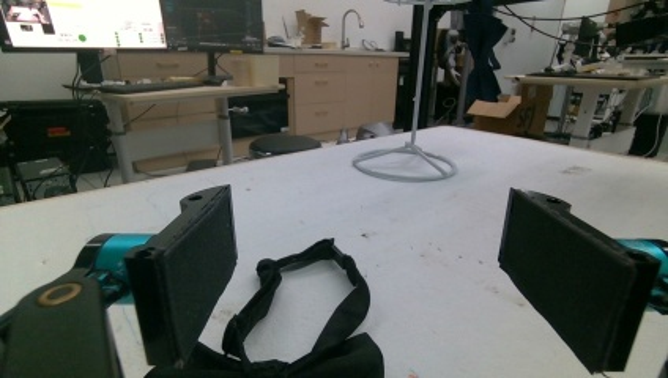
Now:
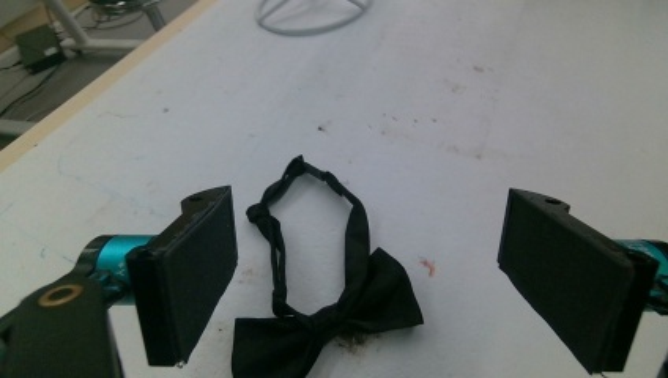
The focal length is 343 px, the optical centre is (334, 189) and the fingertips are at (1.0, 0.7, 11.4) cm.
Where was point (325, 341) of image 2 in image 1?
out of view
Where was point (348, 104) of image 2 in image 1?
[399, 227]
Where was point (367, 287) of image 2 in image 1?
[331, 358]
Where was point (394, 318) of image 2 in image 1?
out of view
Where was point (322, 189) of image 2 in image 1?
[339, 276]
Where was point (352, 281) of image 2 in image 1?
[317, 347]
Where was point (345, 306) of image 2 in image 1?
[296, 365]
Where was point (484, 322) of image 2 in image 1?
out of view
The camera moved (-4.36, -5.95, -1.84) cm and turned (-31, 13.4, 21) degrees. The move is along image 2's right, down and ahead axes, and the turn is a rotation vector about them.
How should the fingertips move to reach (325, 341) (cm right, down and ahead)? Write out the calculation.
Same point in image 1: out of view, so can't triangulate
Depth ≈ 17.5 cm
Right of the camera = (x − centre x) × depth / focal length = (325 − 334) × 17.5 / 343 = -0.5 cm
Down from the camera = (y − centre y) × depth / focal length = (341 − 189) × 17.5 / 343 = 7.8 cm
From the fingertips = (right, down, depth) − fingertips = (-0.5, 7.8, 17.5) − (1.0, 0.7, 11.4) = (-1.5, 7.1, 6.1) cm
Between the fingers? no
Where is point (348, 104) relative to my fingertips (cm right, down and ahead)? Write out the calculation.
Same point in image 1: (399, 227)
Lens distortion: small
Corrected for the turn = (399, 227) rotated by (31, -13.4, -21) degrees = (294, 22)
Shift in y = 22 − 104 = -82 px
Pixels from centre = 22 − 189 = -167 px
Depth = (focal length × move down − pixels from centre × move ahead) / shift = (343 × (-5.95) − (-167) × (-1.84)) / (-82) = (-2040.85 − 307.28) / (-82) = -2348.13 / (-82) = 28.6 cm
Right of the camera = (x − centre x) × depth / focal length = (348 − 334) × 28.6 / 343 = 1.2 cm
Down from the camera = (y − centre y) × depth / focal length = (104 − 189) × 28.6 / 343 = -7.1 cm
From the fingertips = (right, down, depth) − fingertips = (1.2, -7.1, 28.6) − (1.0, 0.7, 11.4) = (0.2, -7.8, 17.2) cm
Between the fingers? no
